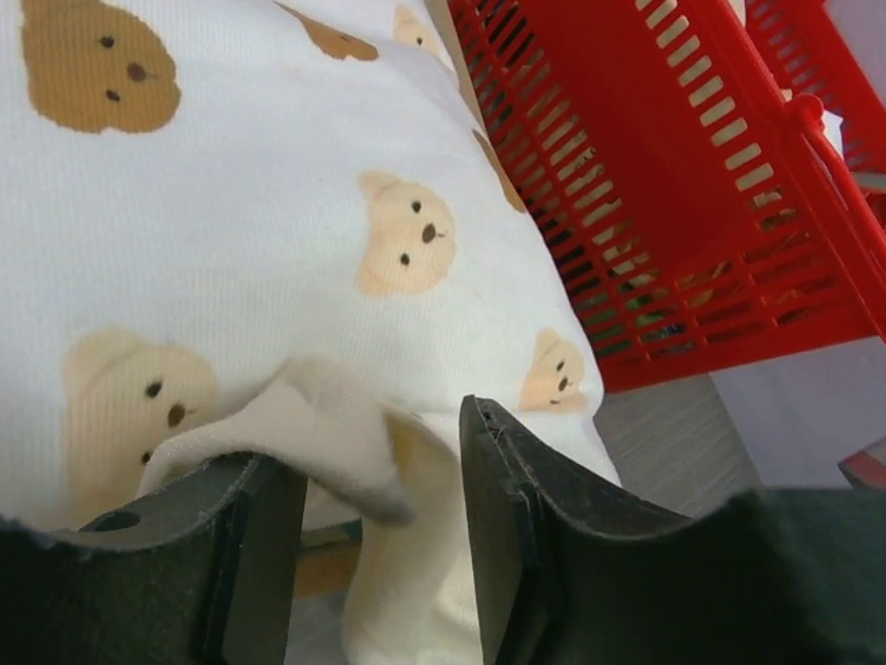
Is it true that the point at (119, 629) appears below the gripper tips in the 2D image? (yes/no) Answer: Yes
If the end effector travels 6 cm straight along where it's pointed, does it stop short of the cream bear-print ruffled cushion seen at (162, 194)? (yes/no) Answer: No
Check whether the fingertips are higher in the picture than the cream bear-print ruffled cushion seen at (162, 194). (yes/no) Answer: No
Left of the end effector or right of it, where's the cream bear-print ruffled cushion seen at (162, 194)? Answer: Left
